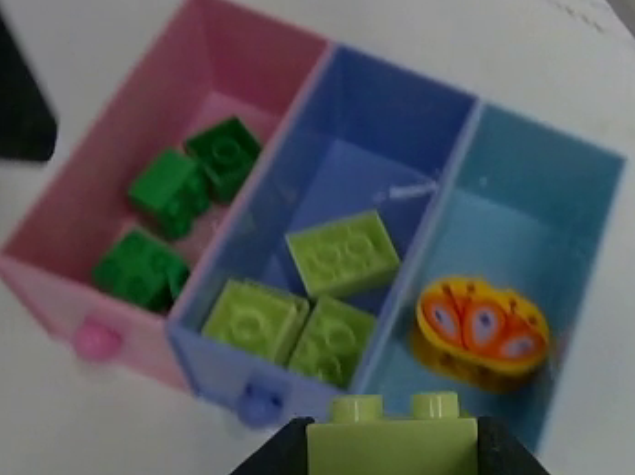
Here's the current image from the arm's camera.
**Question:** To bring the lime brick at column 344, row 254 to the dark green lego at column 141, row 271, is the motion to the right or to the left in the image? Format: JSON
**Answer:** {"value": "left"}

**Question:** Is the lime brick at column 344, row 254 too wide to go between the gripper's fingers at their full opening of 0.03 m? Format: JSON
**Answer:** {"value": true}

